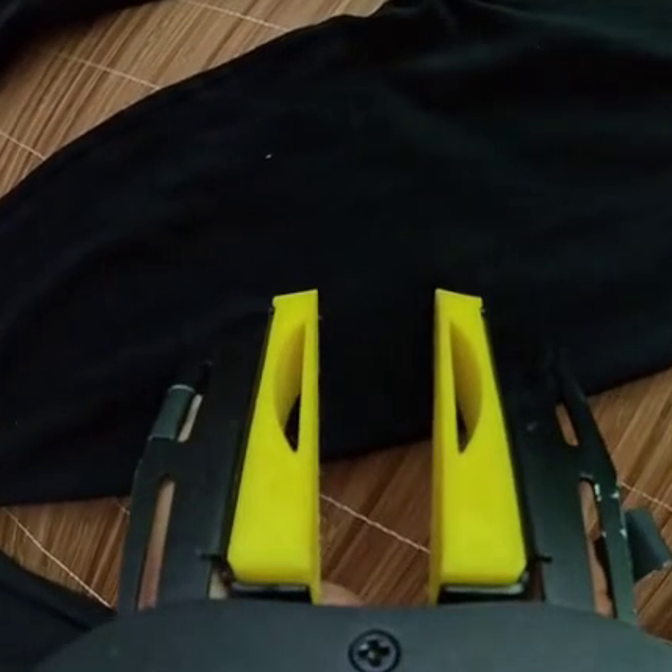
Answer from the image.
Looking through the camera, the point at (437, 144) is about 0.21m away.
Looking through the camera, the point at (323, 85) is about 0.22m away.
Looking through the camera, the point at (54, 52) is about 0.26m away.
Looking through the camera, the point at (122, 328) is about 0.24m away.
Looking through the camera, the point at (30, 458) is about 0.25m away.
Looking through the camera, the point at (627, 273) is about 0.20m away.
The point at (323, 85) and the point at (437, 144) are 0.07m apart.
